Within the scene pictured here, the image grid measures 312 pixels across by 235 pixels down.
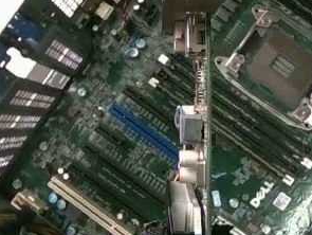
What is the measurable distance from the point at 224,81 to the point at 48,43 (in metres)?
0.16

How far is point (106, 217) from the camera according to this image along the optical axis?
35.5 cm

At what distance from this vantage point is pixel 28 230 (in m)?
0.34

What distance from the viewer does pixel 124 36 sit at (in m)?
0.37

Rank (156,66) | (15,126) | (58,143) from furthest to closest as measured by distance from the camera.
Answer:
(58,143), (156,66), (15,126)

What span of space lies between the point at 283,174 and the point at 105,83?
175 mm

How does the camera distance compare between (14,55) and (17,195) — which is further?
(17,195)

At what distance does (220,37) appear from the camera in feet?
1.20

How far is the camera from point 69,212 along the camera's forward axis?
1.201ft

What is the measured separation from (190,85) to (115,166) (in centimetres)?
9.7

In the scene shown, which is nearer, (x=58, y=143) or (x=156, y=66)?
(x=156, y=66)

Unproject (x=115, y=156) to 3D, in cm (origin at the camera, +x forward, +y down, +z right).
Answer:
(36.9, 3.4, -3.5)

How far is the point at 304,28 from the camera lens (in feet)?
1.18

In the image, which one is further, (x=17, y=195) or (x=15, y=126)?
(x=17, y=195)

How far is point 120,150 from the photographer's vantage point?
0.37 m

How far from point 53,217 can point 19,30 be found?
0.18 meters

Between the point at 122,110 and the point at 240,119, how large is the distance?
103mm

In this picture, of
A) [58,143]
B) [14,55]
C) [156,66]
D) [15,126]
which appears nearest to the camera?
[14,55]

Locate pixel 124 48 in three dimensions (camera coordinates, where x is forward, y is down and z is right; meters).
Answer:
(0.371, -0.061, -0.028)

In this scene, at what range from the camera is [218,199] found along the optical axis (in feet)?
1.19

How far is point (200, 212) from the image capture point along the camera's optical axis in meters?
0.14

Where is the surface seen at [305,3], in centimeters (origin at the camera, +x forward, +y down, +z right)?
(35.9, -9.9, 13.0)

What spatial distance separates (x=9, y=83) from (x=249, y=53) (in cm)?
20.2
